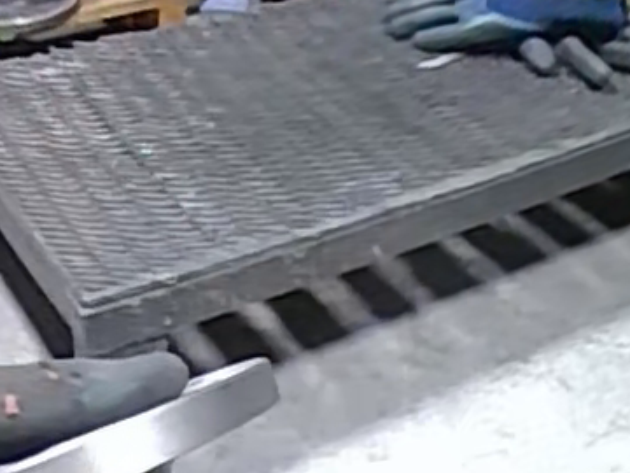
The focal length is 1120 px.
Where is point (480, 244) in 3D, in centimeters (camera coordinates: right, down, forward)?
(18.0, 0.9, 121.5)

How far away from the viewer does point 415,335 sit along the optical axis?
1.064 m

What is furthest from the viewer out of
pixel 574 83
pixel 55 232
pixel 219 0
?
pixel 219 0

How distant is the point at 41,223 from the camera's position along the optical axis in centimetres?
88.3

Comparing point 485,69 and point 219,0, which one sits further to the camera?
point 219,0

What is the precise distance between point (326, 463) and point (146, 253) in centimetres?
24.1

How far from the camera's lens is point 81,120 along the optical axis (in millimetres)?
998

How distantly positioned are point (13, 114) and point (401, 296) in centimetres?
40.7

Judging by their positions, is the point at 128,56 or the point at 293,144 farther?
the point at 128,56

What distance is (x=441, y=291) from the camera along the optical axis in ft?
3.792

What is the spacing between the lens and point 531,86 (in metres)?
1.065

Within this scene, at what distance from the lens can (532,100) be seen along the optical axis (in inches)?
41.39

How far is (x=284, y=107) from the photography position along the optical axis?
3.356 feet

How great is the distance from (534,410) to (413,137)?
0.870ft

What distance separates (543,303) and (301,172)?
1.026 feet

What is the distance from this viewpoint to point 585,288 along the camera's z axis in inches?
44.97

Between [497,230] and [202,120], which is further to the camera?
[497,230]

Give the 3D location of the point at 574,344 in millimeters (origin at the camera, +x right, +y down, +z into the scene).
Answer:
(247, 103, 1060)

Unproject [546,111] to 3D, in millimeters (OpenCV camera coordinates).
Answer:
(216, -117, 1041)

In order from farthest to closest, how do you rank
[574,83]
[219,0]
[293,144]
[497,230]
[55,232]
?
[219,0] → [497,230] → [574,83] → [293,144] → [55,232]

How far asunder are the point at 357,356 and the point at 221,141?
0.236 meters

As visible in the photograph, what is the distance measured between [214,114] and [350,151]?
13.4cm

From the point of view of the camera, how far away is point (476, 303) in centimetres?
109.7
